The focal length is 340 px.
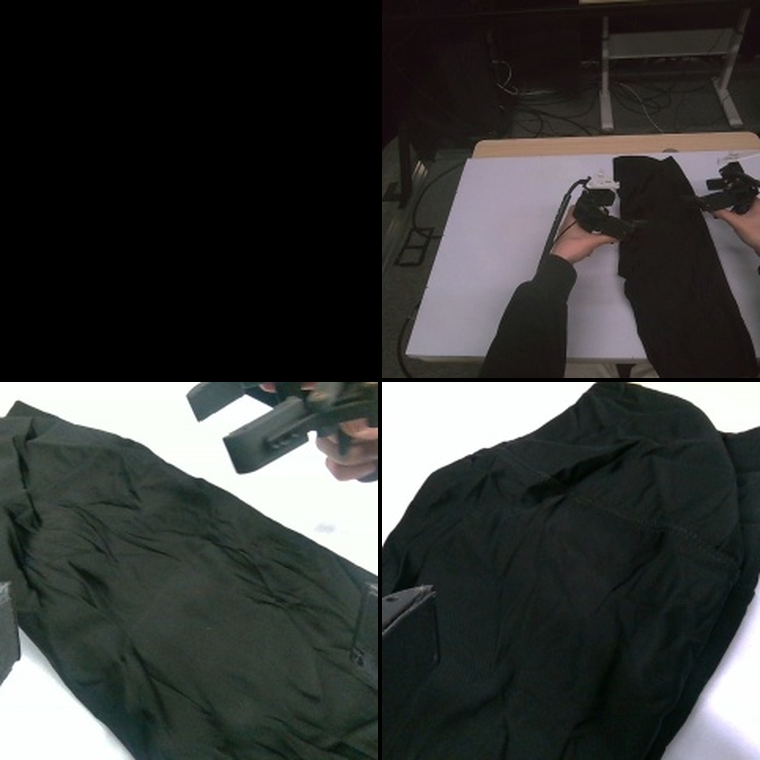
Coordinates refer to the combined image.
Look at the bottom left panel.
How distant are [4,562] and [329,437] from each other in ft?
0.71

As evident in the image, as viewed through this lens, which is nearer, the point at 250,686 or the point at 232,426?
the point at 250,686

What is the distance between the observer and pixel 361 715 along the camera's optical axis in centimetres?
18.9

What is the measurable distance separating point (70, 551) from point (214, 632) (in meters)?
0.10

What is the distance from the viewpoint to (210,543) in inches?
9.45

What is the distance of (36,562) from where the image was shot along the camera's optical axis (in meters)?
0.19

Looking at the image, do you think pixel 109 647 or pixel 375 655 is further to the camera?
pixel 109 647

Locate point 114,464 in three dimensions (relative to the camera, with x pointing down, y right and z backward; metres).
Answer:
(-0.080, -0.056, -0.251)

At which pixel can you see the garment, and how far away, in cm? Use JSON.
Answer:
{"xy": [152, 587], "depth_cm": 20.3}

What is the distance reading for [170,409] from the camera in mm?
361

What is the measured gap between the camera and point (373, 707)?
195mm

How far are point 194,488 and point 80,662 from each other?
0.16 metres

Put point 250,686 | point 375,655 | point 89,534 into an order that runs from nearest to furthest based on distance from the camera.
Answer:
point 375,655 < point 250,686 < point 89,534

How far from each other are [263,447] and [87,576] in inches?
4.61

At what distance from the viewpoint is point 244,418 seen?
0.39 meters

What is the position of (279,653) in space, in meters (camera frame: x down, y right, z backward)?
(0.047, 0.051, -0.199)

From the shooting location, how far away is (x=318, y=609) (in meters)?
0.23

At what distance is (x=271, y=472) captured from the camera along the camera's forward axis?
0.33m
